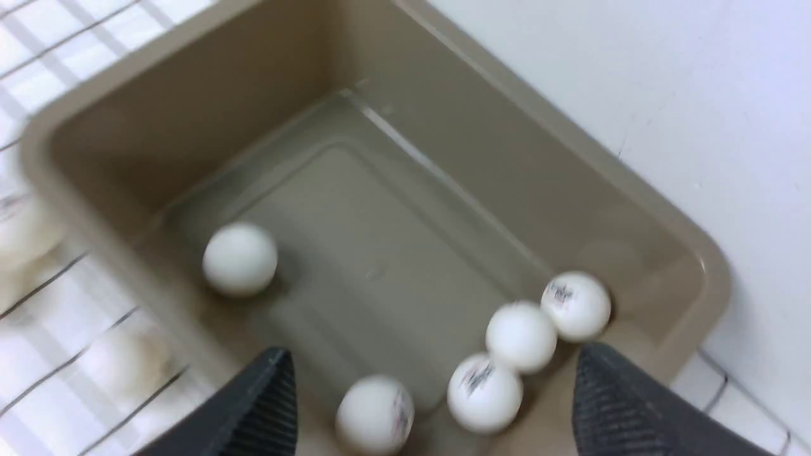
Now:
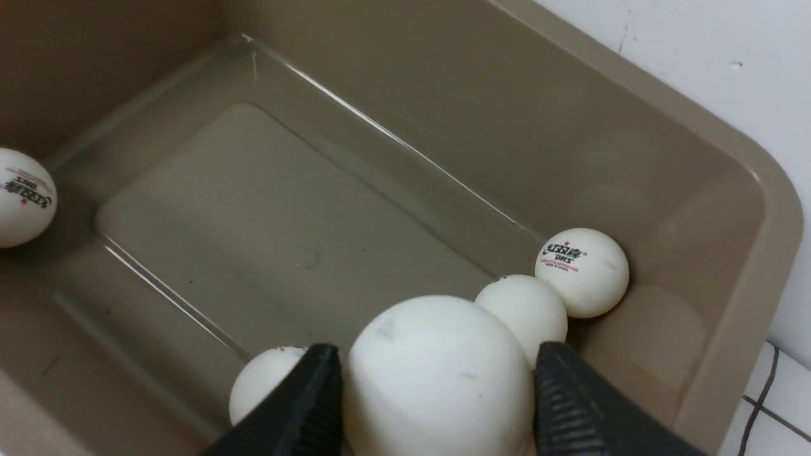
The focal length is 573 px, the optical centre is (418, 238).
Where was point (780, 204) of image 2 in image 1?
[715, 284]
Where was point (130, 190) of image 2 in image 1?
[257, 209]
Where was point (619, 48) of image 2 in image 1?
[619, 153]
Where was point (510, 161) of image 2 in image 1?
[534, 214]
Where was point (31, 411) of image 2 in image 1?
[218, 369]
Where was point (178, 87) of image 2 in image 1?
[294, 129]
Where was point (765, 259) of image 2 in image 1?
[692, 324]
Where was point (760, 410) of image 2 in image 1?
hidden
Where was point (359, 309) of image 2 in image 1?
[408, 313]
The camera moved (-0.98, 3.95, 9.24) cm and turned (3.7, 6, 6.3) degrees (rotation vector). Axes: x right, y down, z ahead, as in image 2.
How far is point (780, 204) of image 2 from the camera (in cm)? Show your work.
Same point in image 1: (715, 284)
Lens distortion: small
Without the rotation = (715, 284) rotated by (-3.7, -6, -6.3) degrees = (649, 290)
Shift in x = 649 - 780 = -131 px
Pixels from centre = 649 - 418 = 231 px
Depth = (focal length * move right - pixels from centre * move ahead) / shift = (573 * (-0.98) - 231 * 9.24) / (-131) = (-561.54 - 2134.44) / (-131) = -2695.98 / (-131) = 20.6 cm
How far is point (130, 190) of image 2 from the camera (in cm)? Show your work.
Same point in image 1: (257, 209)
Lens distortion: small
Without the rotation = (257, 209) rotated by (-3.7, -6, -6.3) degrees = (190, 267)
Shift in y = 267 - 190 = 77 px
Pixels from centre = 267 - 238 = 29 px
Depth = (focal length * move down - pixels from centre * move ahead) / shift = (573 * 3.95 - 29 * 9.24) / 77 = (2263.35 - 267.96) / 77 = 1995.39 / 77 = 25.9 cm
